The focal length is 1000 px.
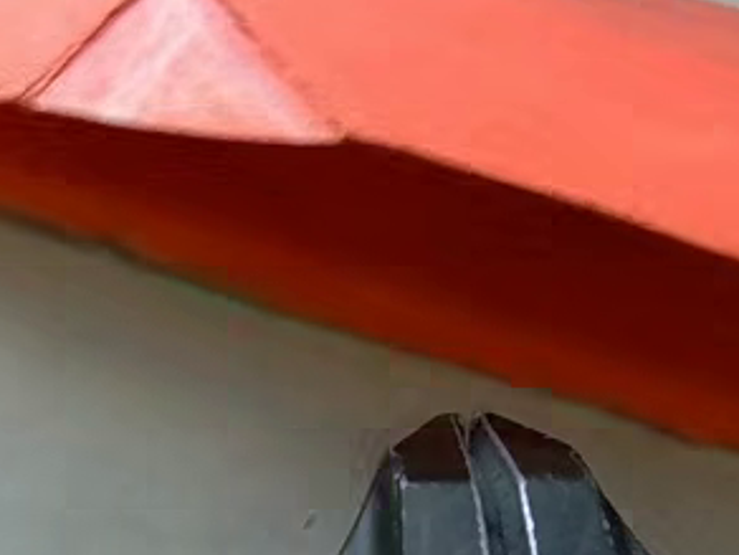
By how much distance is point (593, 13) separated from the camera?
146 mm

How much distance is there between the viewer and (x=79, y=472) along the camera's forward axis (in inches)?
3.84

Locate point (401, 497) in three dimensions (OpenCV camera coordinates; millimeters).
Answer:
(2, 17, 75)

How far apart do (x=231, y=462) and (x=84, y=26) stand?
0.054 m

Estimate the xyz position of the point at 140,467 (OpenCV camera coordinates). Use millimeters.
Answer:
(-23, 19, 98)

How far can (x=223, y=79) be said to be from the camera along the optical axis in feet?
0.361

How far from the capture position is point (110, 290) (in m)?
0.112

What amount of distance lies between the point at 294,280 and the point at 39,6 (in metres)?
0.046

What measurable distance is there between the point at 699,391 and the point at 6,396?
0.238 ft

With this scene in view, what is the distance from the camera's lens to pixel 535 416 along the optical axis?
0.339 ft

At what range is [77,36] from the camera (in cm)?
11.7

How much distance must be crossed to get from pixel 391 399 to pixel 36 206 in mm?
48

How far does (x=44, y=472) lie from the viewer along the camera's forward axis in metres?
0.097

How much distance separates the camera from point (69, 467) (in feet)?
0.321

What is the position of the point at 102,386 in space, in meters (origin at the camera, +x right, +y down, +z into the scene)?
(-0.028, 0.011, 0.104)

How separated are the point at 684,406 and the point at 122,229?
0.065 m

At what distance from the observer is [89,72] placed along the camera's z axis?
114 millimetres
